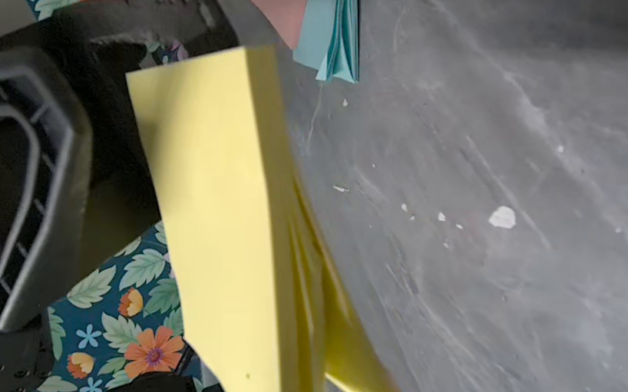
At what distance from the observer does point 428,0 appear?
0.22 m

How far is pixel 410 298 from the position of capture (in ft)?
0.90

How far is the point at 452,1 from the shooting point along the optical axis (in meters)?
0.21

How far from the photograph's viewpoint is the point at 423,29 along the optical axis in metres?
0.23

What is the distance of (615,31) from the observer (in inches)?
6.26

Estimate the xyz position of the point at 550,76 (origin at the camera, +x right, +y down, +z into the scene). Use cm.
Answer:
(7.8, -3.8, 18.0)

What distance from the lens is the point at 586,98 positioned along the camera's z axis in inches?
6.71

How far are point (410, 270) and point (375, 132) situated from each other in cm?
6.9

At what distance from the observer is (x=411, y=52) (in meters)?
0.24

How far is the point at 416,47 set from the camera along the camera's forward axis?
23.4cm

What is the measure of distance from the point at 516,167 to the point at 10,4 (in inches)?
7.04

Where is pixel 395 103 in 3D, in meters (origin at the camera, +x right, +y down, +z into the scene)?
(0.039, -0.043, 0.256)

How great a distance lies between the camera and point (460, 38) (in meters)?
0.21

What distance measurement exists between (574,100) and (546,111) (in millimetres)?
11

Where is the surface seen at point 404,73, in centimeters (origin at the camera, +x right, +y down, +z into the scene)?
(4.1, -5.4, 24.6)
